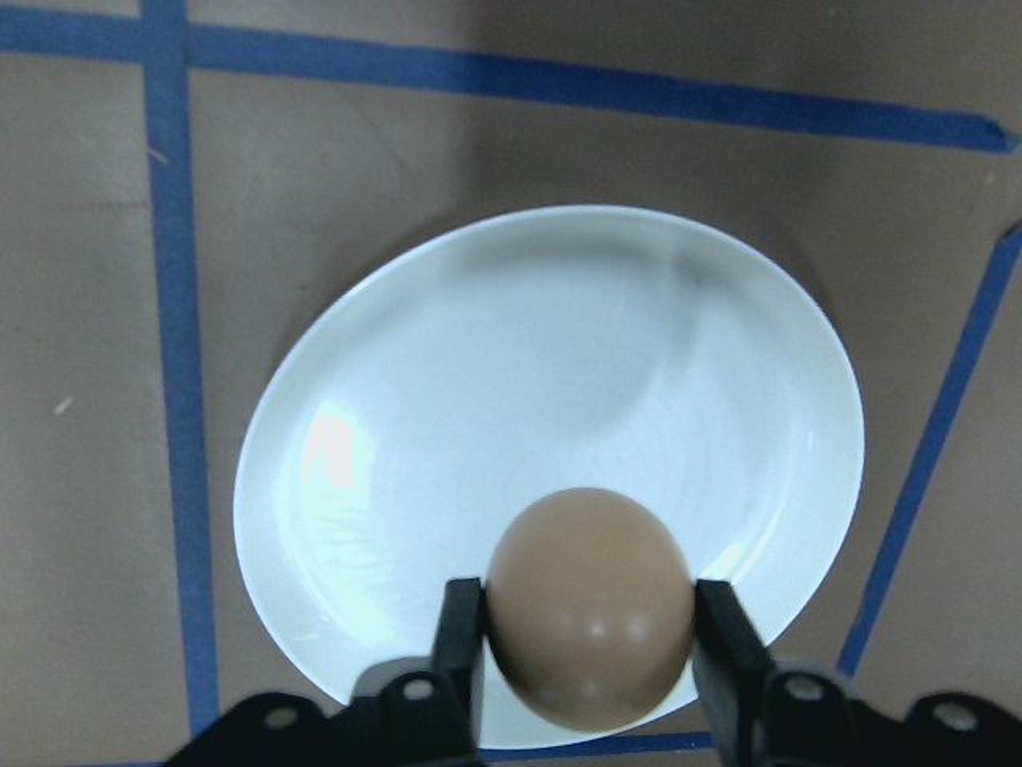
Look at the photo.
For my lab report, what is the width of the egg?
roughly 38mm
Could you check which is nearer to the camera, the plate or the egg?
the egg
